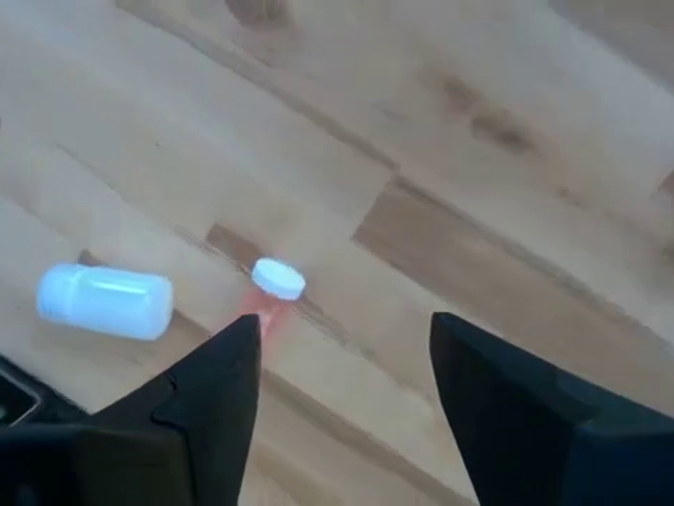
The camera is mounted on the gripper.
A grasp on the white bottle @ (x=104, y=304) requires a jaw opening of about 3.4 centimetres.
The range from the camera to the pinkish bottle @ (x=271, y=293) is 22.9 centimetres.
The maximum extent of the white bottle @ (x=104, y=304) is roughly 6.7 centimetres.
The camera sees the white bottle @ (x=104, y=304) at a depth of 22.6 centimetres.
